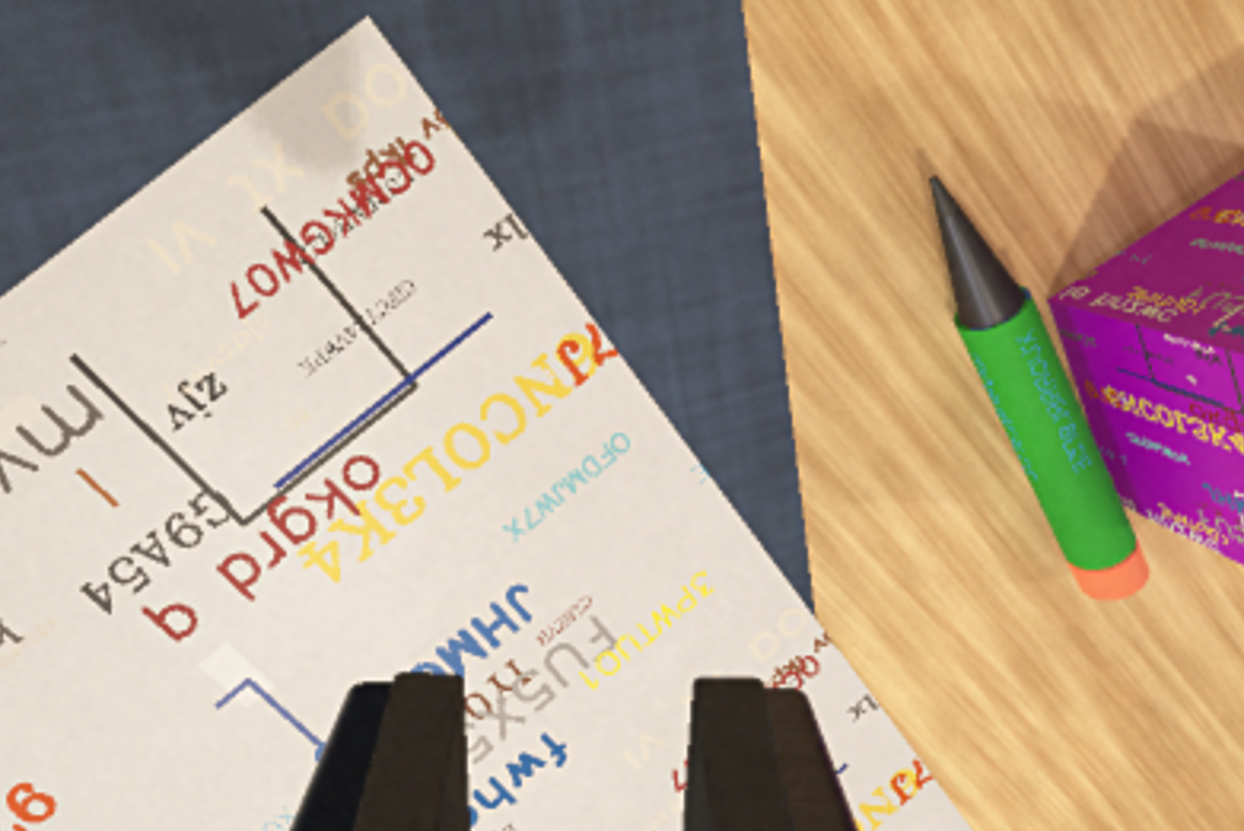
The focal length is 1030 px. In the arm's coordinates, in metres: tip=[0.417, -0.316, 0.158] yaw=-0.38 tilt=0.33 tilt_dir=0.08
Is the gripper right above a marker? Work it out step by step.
Marker: pixel (1038, 409)
Spot straight below the gripper: (416, 428)
Offset right in the image ~ 0.129 m
Offset up in the image ~ -0.002 m
Image right, in the arm's axes = (cos(yaw), sin(yaw)) = (cos(-0.38), sin(-0.38)) = (0.929, -0.371)
Image up, in the arm's axes = (-sin(yaw), cos(yaw)) = (0.371, 0.929)
Move = offset right * image right + offset up * image up = 0.129 * (0.929, -0.371) + (-0.002) * (0.371, 0.929) = (0.119, -0.050) m
Goal = tip + move = (0.417, -0.316) + (0.119, -0.050) = (0.536, -0.366) m
Length of the move = sqrt(0.119**2 + (-0.050)**2) = 0.129 m
Lined up (within 0.02 m)? 0.129 >= 0.02, so no
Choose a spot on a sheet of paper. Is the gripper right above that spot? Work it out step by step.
Sheet of paper: pixel (147, 651)
Spot straight below the gripper: (416, 428)
Offset right in the image ~ -0.050 m
Offset up in the image ~ -0.039 m
Image right, in the arm's axes = (cos(yaw), sin(yaw)) = (cos(-0.38), sin(-0.38)) = (0.929, -0.371)
Image up, in the arm's axes = (-sin(yaw), cos(yaw)) = (0.371, 0.929)
Move = offset right * image right + offset up * image up = -0.050 * (0.929, -0.371) + (-0.039) * (0.371, 0.929) = (-0.061, -0.018) m
Goal = tip + move = (0.417, -0.316) + (-0.061, -0.018) = (0.356, -0.334) m
Length of the move = sqrt((-0.061)**2 + (-0.018)**2) = 0.064 m
Lined up (within 0.02 m)? 0.064 >= 0.02, so no
